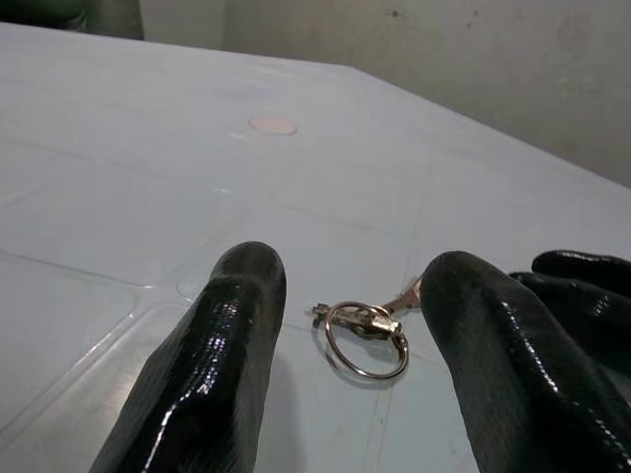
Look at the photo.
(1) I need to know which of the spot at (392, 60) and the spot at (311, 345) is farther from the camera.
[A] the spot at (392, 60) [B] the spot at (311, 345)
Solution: A
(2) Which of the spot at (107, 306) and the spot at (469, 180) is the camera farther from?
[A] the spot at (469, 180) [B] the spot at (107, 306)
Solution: A
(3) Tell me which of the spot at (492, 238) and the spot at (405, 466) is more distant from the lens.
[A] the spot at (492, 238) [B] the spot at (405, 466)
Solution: A
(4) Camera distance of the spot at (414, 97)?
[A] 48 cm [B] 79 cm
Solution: B
